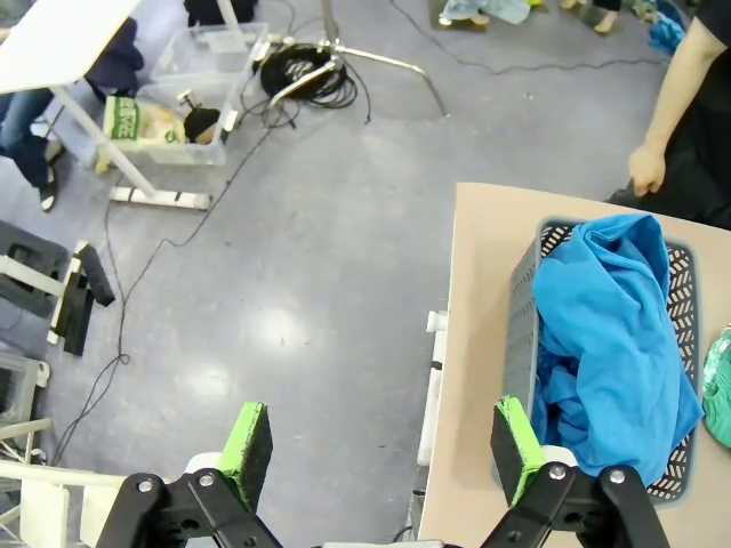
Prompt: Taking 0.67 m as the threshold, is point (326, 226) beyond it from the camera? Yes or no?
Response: yes

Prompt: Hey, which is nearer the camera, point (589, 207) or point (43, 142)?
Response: point (589, 207)

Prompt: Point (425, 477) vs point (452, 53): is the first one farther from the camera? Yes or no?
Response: no

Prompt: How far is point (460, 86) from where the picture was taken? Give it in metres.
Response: roughly 1.65 m

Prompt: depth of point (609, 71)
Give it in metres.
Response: roughly 1.69 m

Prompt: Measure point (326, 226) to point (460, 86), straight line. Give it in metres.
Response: roughly 0.88 m

